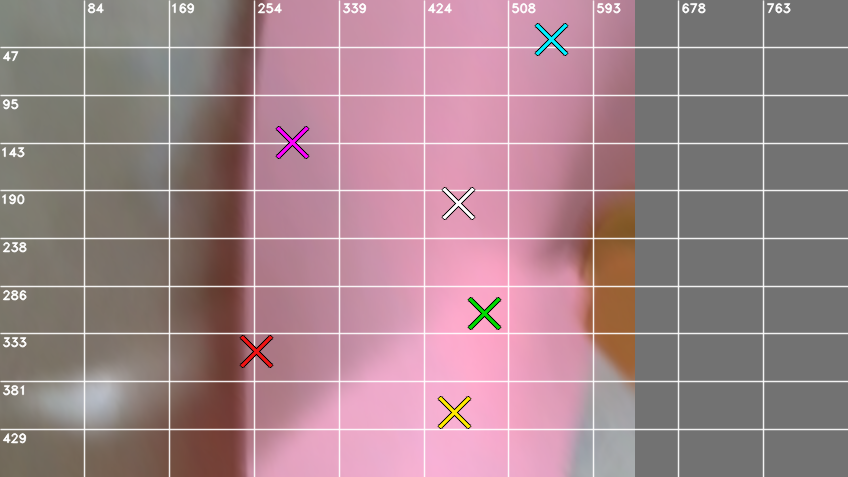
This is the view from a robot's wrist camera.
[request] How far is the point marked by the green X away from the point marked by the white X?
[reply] 2.3cm.
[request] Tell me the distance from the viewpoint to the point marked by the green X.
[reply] 13.1cm.
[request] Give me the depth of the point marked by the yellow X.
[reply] 13.5cm.
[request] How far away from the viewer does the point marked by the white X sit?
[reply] 11.6cm.
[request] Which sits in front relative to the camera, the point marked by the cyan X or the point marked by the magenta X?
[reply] The point marked by the magenta X.
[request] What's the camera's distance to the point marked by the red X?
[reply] 9.9cm.
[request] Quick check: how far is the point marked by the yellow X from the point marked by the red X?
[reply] 4.9cm.
